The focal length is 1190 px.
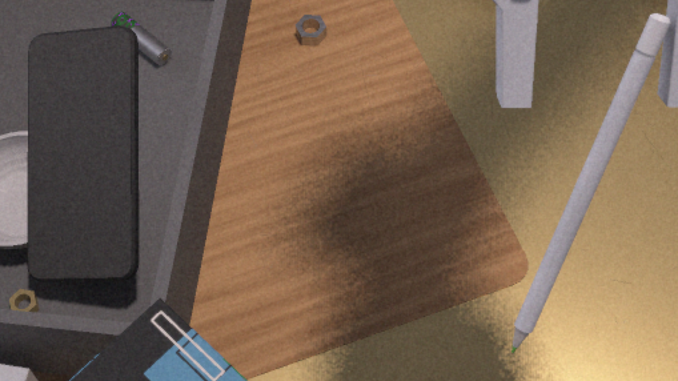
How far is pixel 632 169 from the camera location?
78.0 centimetres

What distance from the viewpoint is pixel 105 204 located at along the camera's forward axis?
2.337 ft

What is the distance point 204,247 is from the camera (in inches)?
29.92

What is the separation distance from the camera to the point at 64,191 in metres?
0.721

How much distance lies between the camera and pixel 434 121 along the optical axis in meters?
0.802
